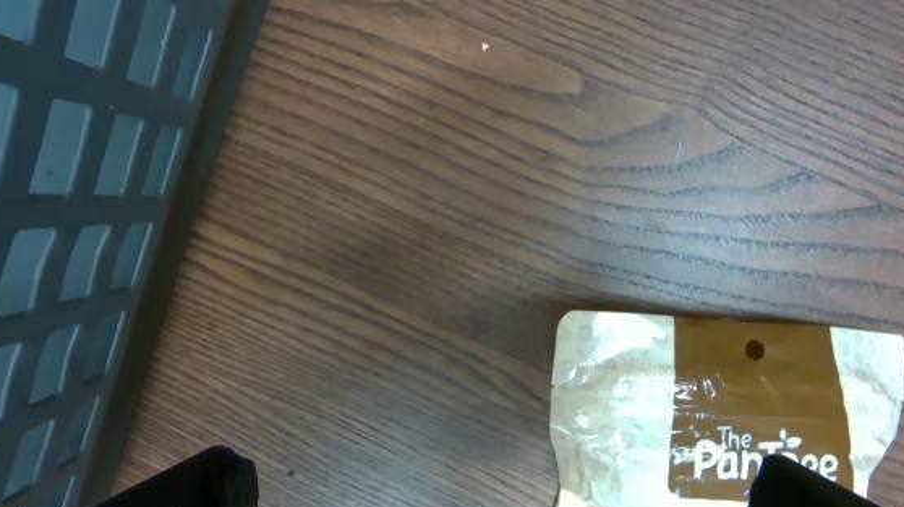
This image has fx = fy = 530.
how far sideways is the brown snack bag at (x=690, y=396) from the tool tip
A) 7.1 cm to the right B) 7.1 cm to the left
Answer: A
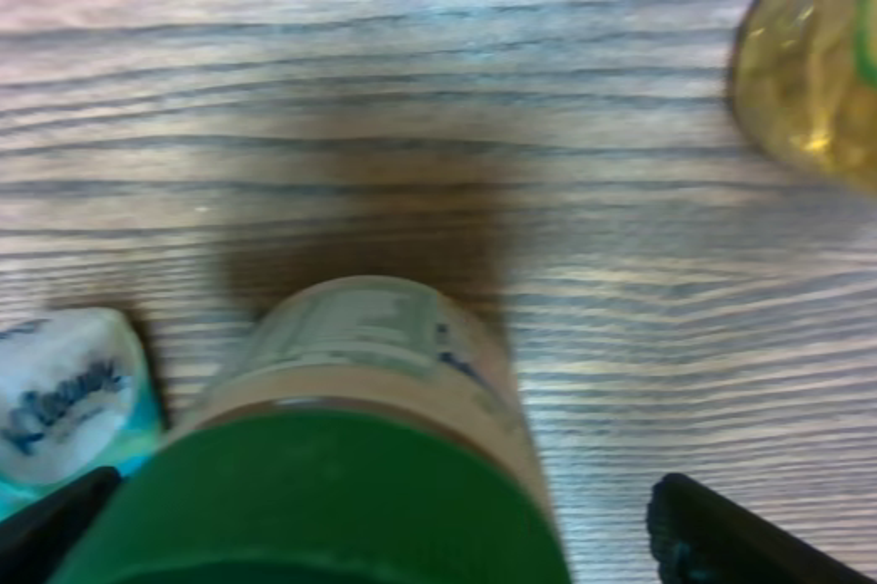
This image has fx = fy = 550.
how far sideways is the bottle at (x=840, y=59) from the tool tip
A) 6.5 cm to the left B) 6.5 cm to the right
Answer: B
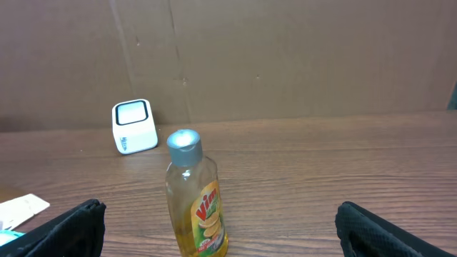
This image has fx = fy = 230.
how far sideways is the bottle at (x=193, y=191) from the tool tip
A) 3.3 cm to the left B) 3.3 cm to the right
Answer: A
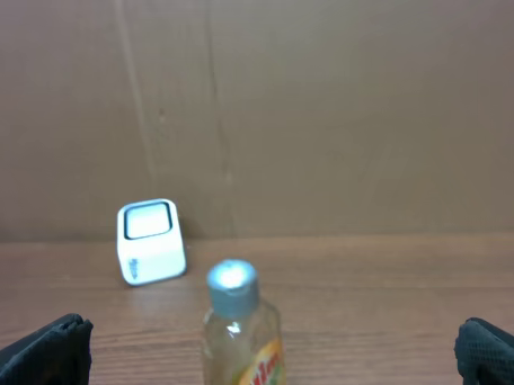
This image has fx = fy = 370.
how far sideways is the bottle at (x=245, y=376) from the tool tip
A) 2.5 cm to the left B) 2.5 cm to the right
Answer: A
